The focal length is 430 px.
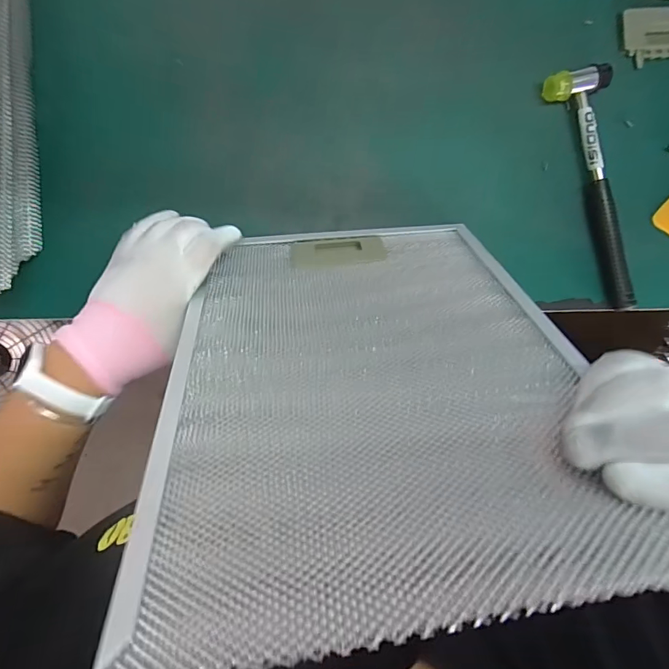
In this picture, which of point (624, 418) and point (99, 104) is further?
point (99, 104)

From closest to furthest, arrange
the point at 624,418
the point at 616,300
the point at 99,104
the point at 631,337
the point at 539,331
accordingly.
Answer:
the point at 624,418 → the point at 539,331 → the point at 99,104 → the point at 616,300 → the point at 631,337

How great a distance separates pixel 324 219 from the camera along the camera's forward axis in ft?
1.427

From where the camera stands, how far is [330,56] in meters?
0.431

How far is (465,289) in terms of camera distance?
0.344m

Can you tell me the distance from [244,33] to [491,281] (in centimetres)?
33.6

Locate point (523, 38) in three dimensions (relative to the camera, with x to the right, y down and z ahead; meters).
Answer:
(0.199, -0.312, 0.444)

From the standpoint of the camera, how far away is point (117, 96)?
1.271 feet

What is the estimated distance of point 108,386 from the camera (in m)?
0.318

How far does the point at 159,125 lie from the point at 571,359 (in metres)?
0.401

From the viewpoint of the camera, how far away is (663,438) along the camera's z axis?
182 mm

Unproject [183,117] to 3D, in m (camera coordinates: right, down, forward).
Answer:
(-0.144, -0.208, 0.407)

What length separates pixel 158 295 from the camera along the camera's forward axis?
329mm

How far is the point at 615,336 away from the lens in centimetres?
107.6

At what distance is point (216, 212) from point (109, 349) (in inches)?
6.96

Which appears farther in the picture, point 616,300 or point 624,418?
point 616,300

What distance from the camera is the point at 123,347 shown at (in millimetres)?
318

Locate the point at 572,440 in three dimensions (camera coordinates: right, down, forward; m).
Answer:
(0.109, 0.048, 0.199)

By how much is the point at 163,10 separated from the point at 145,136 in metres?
0.120

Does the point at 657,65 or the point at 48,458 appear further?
the point at 657,65

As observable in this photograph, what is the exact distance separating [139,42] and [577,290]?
0.492m

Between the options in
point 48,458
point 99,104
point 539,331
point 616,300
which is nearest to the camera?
point 539,331

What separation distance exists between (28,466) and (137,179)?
0.863 feet
